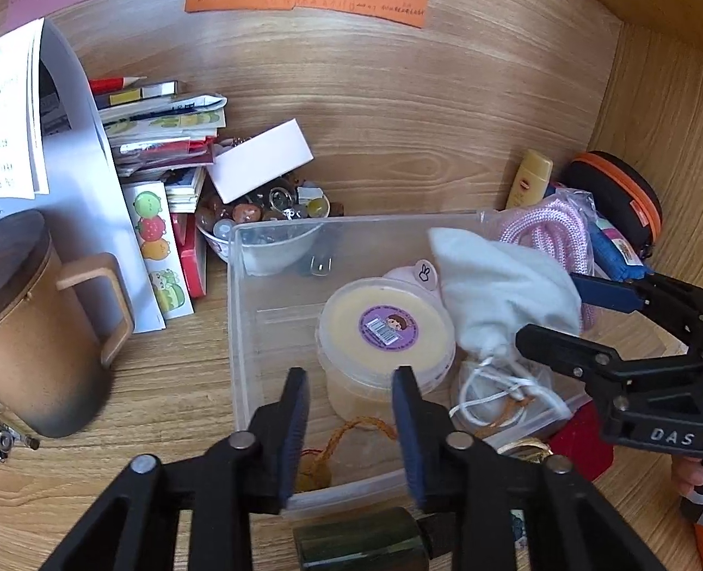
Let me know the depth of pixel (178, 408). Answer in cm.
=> About 17.6 cm.
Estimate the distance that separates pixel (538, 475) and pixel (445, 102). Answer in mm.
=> About 339 mm.
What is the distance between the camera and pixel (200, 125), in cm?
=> About 16.2 cm.
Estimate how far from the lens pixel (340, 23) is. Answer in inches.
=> About 8.7 in.
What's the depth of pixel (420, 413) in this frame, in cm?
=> About 9.2 cm.
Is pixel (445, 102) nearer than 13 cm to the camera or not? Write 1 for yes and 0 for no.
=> 0
